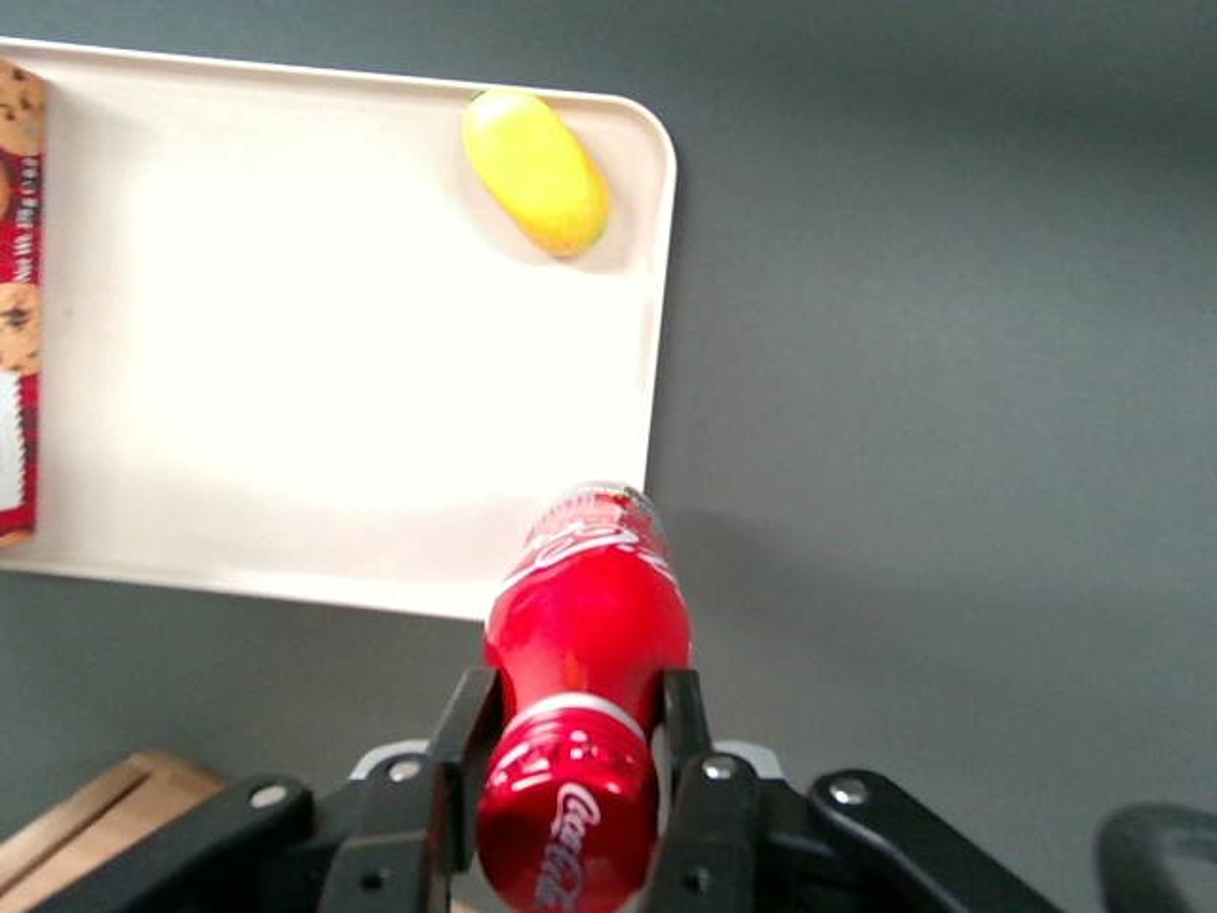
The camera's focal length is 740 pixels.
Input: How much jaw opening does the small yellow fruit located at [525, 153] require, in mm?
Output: 47 mm.
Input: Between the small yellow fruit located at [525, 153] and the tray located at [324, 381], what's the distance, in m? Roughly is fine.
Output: 0.16 m.
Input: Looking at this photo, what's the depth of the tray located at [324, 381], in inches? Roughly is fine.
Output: 15 in.
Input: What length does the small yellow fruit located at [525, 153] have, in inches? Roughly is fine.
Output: 3 in.
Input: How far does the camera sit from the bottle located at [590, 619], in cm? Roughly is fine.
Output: 15 cm.
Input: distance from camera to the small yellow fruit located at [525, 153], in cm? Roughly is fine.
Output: 33 cm.
